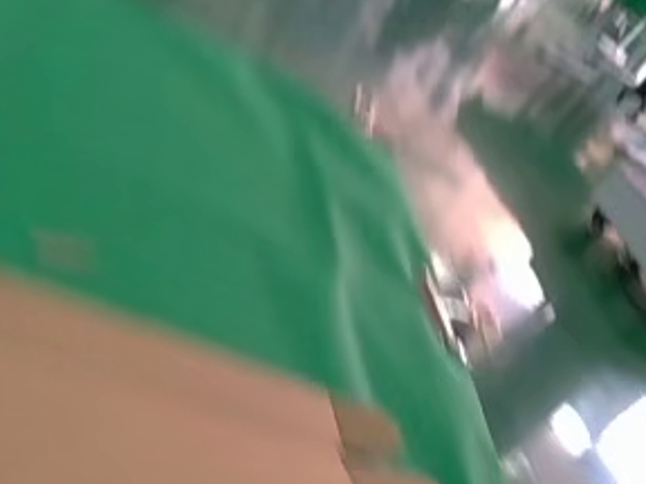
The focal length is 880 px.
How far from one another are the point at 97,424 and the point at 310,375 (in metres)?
0.177

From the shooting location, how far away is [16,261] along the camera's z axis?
442mm

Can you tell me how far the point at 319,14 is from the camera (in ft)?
12.107

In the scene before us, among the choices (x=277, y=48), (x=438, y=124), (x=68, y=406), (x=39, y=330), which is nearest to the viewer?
(x=68, y=406)

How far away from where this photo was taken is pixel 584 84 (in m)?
5.805

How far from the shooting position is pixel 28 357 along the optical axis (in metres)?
0.384

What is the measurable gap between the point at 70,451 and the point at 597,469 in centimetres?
237.9

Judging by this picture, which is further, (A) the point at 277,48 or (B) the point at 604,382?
(A) the point at 277,48

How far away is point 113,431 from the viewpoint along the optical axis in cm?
36.4

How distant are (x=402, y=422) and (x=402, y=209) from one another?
0.888 feet

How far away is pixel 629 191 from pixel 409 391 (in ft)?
11.023

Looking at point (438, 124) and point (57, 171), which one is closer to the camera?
point (57, 171)

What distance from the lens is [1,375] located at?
357mm

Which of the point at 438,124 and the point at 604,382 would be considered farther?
the point at 438,124

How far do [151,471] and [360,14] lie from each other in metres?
3.820

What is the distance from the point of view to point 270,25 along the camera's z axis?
3.267 meters

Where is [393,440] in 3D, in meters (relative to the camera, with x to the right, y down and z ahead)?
(0.041, 0.115, 0.501)

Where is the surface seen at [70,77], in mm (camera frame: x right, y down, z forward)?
(-170, -110, 605)

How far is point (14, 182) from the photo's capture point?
486 mm

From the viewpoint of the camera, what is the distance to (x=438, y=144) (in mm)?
3588

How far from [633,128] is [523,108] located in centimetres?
91.2

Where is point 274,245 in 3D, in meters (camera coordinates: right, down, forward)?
(-0.033, 0.003, 0.601)

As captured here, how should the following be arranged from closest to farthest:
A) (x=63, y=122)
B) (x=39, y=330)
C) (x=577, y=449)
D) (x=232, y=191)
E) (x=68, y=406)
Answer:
(x=68, y=406) → (x=39, y=330) → (x=63, y=122) → (x=232, y=191) → (x=577, y=449)
